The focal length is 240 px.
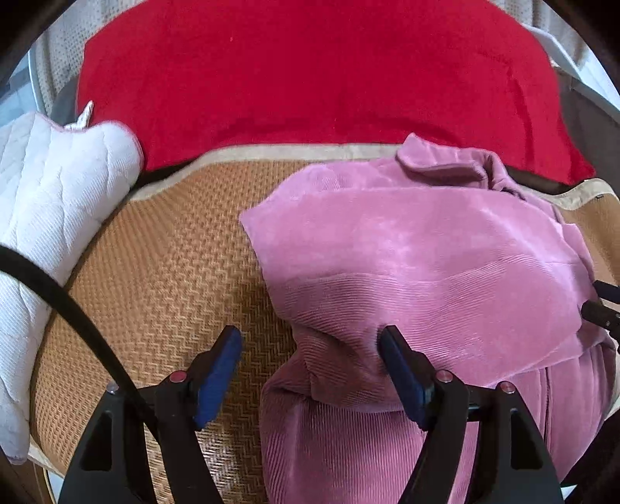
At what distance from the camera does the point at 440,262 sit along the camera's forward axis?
0.143m

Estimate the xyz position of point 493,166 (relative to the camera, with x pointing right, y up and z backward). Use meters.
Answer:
(0.251, 0.137, -0.235)

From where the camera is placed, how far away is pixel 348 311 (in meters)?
0.126

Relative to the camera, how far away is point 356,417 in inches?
4.52

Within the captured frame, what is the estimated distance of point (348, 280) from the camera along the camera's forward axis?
0.450 feet

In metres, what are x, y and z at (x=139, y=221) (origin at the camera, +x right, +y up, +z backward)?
(-0.233, 0.059, -0.254)

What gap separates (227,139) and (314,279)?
31.0cm

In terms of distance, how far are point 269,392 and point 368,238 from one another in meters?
0.116

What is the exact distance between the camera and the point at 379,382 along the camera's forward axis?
0.107 metres

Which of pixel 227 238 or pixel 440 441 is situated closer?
pixel 440 441

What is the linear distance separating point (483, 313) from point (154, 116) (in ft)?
1.710

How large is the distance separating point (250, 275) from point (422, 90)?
0.415 meters

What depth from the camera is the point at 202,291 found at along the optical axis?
0.180 m

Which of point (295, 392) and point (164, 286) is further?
point (164, 286)

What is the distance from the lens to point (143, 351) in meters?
0.149

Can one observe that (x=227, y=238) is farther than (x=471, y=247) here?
Yes

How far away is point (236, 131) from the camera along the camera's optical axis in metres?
0.323
